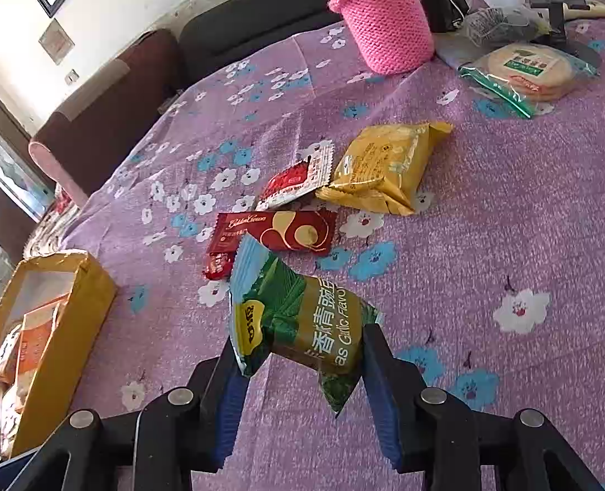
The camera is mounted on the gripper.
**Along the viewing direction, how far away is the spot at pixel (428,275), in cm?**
16.0 centimeters

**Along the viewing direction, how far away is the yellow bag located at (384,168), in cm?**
17.8 centimeters

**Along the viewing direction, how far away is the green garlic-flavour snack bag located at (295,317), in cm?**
10.6 centimeters

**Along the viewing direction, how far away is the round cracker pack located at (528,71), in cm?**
19.3 centimeters

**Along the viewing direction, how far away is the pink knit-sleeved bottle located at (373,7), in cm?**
24.4 centimeters

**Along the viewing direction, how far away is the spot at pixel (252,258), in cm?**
11.5 centimeters

